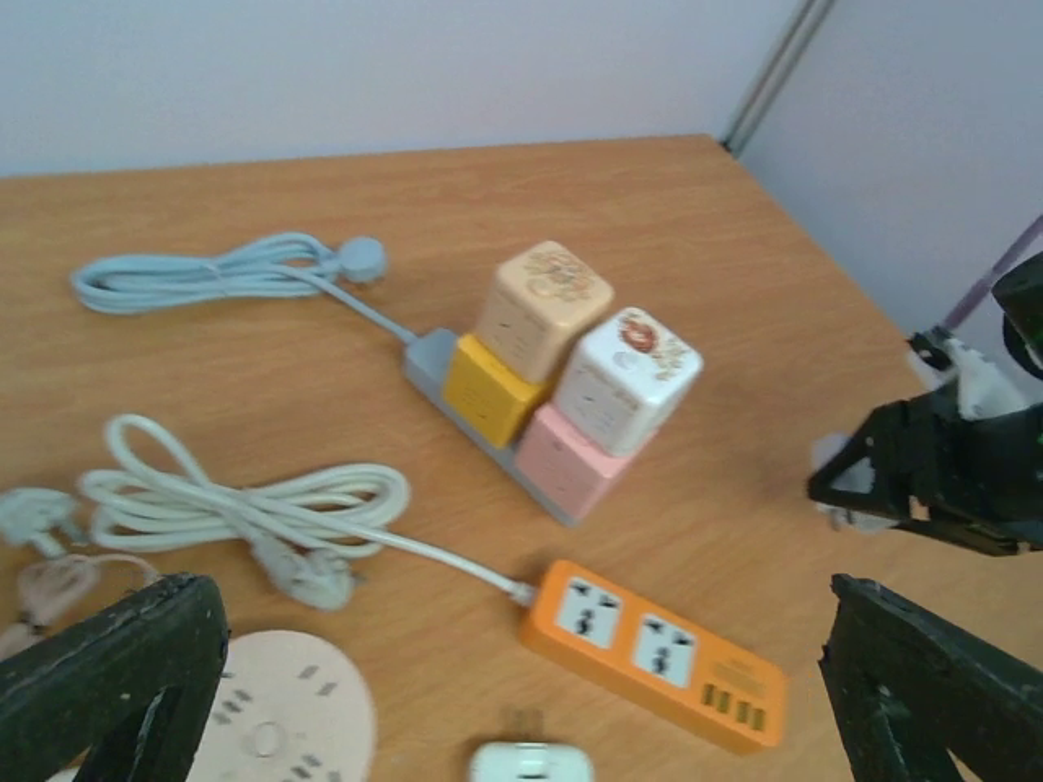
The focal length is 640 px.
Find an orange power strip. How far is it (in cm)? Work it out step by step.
Position in the image: (592, 626)
Edges: (537, 599), (782, 723)
Size in pixels = sqrt((782 - 537)**2 + (723 - 599)**2) = 275 px
True size ~ 15.9 cm
Depth = focal length * true size / size in pixels = 640 * 15.9 / 275 = 37.0 cm
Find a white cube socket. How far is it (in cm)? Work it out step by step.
Position in the image: (631, 370)
Edges: (582, 430), (665, 327)
Size in pixels = sqrt((665 - 582)**2 + (430 - 327)**2) = 132 px
True size ~ 7.6 cm
Depth = focal length * true size / size in pixels = 640 * 7.6 / 132 = 36.8 cm
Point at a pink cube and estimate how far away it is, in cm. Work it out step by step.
Position in the image: (559, 460)
Edges: (523, 437), (612, 486)
Size in pixels = sqrt((612 - 523)**2 + (486 - 437)**2) = 102 px
True size ~ 6.2 cm
Depth = focal length * true size / size in pixels = 640 * 6.2 / 102 = 38.9 cm
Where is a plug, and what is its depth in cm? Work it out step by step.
Position in the image: (30, 512)
Edges: (44, 489), (44, 554)
Size in pixels = 554 - 489 = 65 px
True size ~ 3.4 cm
Depth = focal length * true size / size in pixels = 640 * 3.4 / 65 = 33.5 cm
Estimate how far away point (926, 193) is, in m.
0.694
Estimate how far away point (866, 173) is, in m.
0.745
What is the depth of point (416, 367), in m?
0.458
